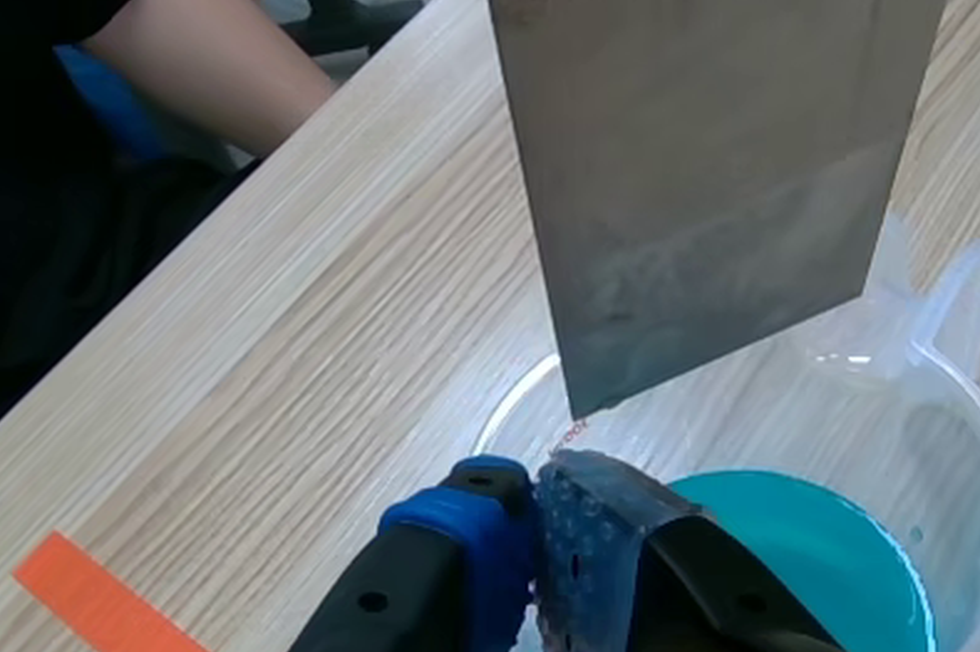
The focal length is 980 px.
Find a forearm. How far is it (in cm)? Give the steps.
Position in the image: (192, 40)
Edges: (173, 108), (261, 10)
Size in pixels = sqrt((261 - 173)**2 + (108 - 10)**2) = 132 px
Actual size ~ 8.7 cm
Depth = focal length * actual size / size in pixels = 980 * 8.7 / 132 = 64.6 cm
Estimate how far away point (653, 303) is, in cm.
11.6
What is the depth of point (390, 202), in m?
0.375
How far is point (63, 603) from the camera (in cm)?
30.6
